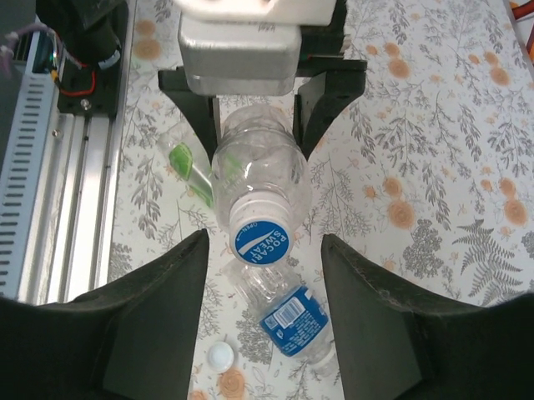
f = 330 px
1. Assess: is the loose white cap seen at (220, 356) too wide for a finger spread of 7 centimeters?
no
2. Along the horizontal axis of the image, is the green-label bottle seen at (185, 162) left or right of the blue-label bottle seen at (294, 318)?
left
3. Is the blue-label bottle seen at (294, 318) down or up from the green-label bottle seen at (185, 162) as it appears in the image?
down
